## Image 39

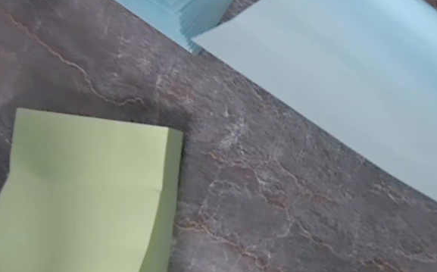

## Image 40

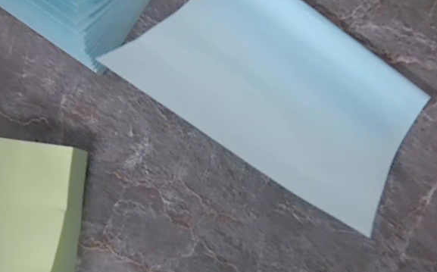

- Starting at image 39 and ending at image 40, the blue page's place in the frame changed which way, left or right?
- left
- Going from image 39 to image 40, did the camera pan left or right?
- right
